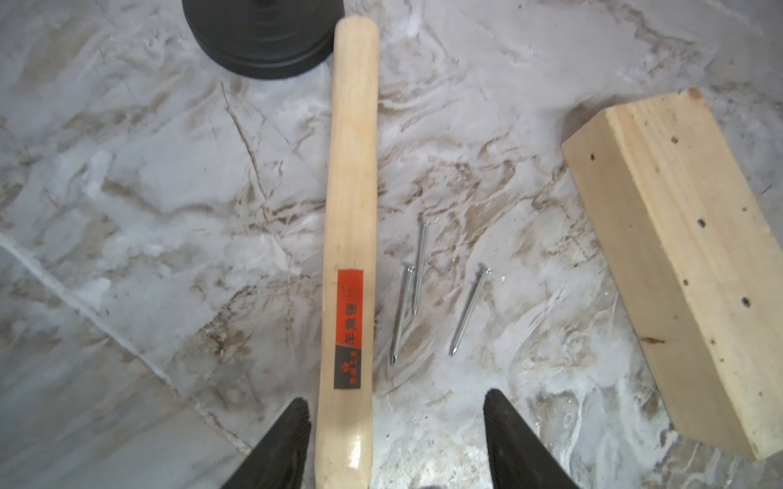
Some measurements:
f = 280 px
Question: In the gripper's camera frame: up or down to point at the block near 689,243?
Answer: Up.

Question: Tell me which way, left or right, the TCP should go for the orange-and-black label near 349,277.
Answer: Left.

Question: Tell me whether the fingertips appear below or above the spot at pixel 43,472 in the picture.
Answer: Above.

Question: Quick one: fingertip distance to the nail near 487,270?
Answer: 0.115 m.

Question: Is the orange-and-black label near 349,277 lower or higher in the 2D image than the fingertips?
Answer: Higher.

